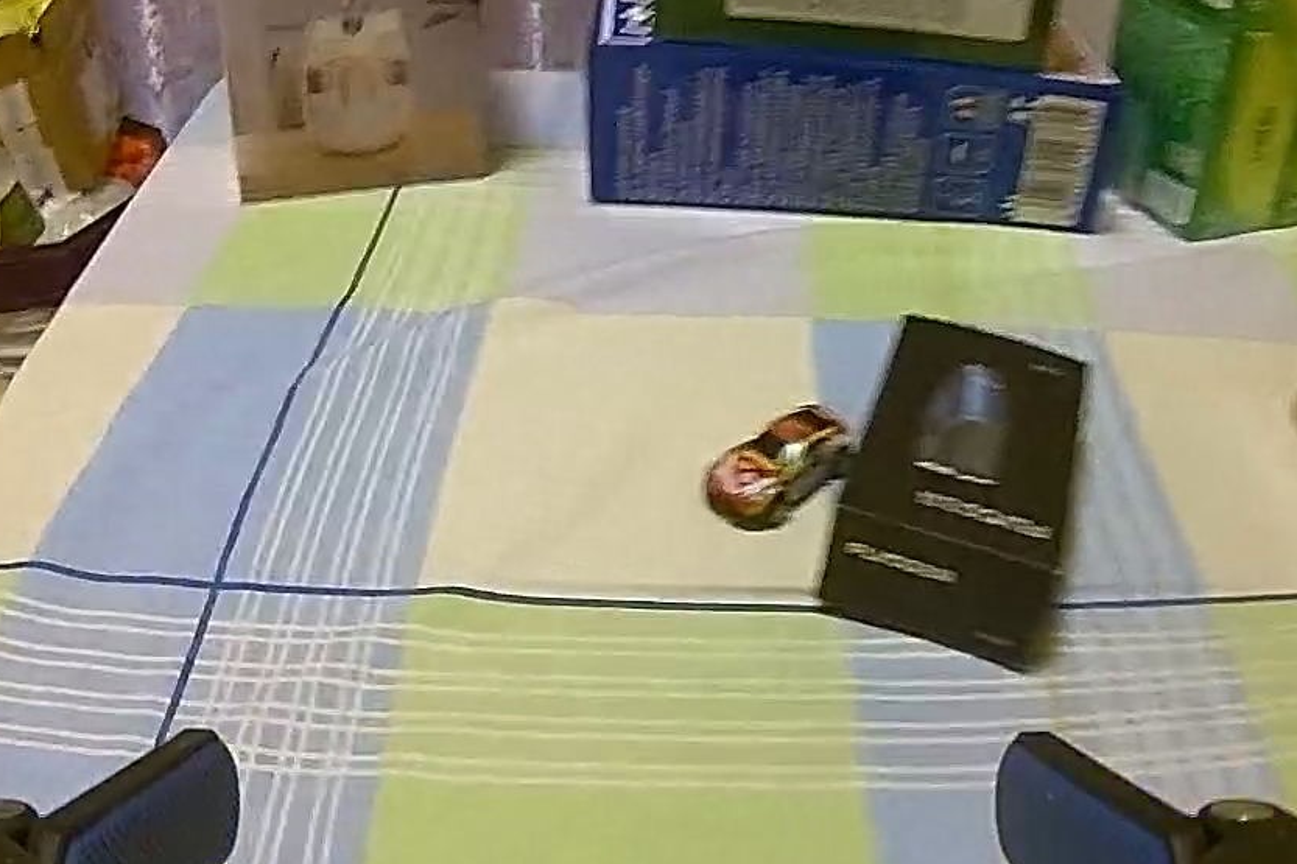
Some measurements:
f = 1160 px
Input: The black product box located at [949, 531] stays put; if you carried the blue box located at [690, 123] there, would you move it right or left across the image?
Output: right
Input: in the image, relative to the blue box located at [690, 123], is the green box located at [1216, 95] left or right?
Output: right
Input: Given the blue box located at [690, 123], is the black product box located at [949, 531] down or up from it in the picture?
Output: down
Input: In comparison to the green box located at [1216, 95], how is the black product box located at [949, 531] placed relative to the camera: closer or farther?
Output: closer
